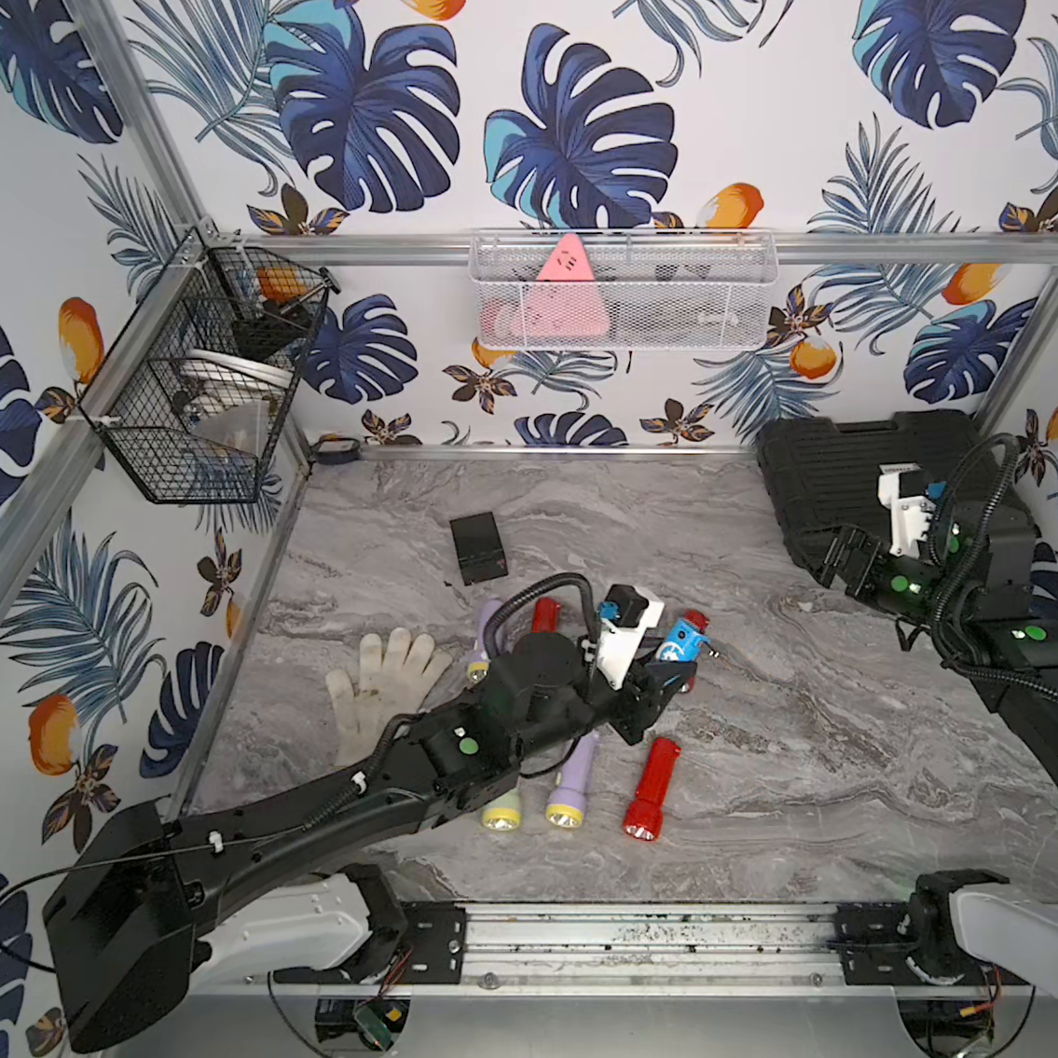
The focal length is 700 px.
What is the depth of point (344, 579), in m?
1.07
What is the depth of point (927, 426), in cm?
119.6
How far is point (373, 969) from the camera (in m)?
0.68
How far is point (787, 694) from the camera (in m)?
0.96
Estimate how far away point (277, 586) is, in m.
1.07
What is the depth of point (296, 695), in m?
0.96
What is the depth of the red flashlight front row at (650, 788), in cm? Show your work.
Real size ≈ 12.6 cm
Edge pixels: (639, 840), (662, 735)
Apparent size = √((662 - 639)² + (840 - 735)²) = 107 px
Depth = focal length × real size / apparent size = 700 × 12.6 / 107 = 82.4 cm
